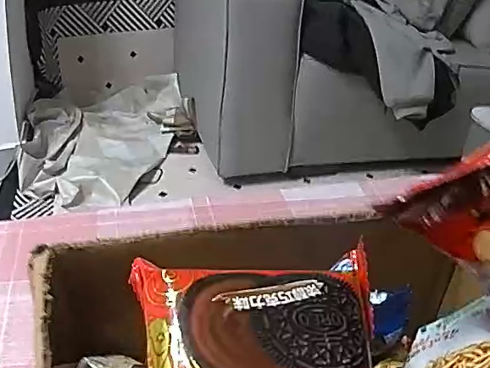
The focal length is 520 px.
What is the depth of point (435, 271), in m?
0.285
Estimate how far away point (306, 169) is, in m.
1.503
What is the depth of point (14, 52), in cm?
157.5
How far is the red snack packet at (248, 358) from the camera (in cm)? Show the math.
Physical span ≈ 5.0 cm
Opposite edges: (147, 365), (368, 351)
Apparent span = √((368 - 147)² + (365 - 351)²) = 221 px
Depth = focal length × physical span / apparent span = 520 × 5.0 / 221 = 11.8 cm
